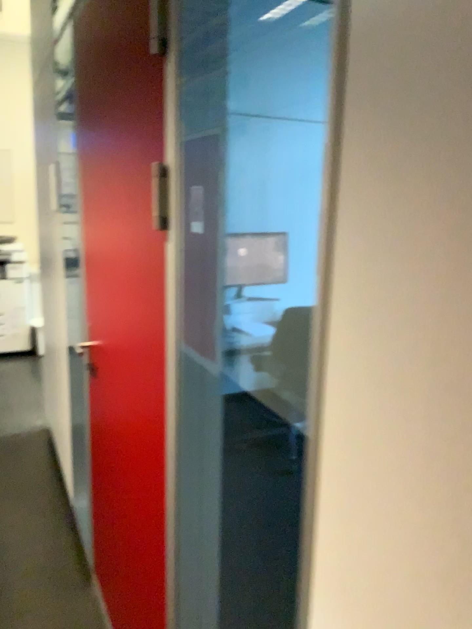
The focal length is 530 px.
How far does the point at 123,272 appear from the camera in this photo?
1.39 m

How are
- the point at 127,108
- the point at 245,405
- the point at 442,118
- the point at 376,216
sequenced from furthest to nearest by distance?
the point at 127,108, the point at 245,405, the point at 376,216, the point at 442,118

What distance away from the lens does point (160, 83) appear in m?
1.05

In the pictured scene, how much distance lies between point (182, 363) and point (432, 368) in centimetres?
64

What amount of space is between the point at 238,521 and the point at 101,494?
111cm

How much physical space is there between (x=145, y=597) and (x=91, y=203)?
3.97ft

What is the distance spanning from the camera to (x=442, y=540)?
0.41 metres

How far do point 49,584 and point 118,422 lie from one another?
995 millimetres

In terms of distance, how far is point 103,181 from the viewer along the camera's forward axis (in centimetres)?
150

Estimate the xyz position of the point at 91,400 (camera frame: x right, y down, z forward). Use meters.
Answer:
(-0.55, 0.36, 2.03)

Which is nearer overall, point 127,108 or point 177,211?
point 177,211

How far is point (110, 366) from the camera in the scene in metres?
1.67

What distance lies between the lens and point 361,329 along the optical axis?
0.48 m

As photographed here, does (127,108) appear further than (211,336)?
Yes

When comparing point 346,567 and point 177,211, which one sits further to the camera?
point 177,211

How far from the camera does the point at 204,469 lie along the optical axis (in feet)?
3.38

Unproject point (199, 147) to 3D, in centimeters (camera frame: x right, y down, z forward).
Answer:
(-6, -28, 92)

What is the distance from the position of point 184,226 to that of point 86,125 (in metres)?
0.89

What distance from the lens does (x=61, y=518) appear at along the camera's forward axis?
2.58 metres

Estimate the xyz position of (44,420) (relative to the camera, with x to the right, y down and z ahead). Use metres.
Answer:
(-1.33, 0.79, 3.70)

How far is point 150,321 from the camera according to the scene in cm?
117

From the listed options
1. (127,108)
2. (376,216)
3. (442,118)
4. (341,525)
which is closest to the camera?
(442,118)

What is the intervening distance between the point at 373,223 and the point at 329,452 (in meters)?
0.24
